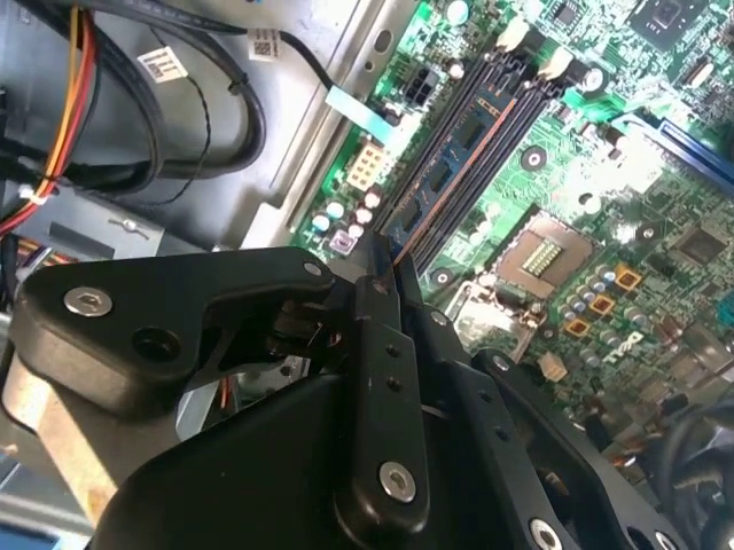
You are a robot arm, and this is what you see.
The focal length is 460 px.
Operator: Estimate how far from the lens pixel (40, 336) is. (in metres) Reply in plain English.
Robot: The picture puts pixel (40, 336) at a depth of 0.063 m.
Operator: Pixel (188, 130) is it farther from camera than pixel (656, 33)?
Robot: yes
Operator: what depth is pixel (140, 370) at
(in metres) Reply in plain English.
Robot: The distance between the lens and pixel (140, 370) is 0.064 m.
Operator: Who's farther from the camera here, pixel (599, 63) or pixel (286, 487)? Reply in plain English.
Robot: Of pixel (599, 63) and pixel (286, 487), the one with the larger depth is pixel (599, 63).
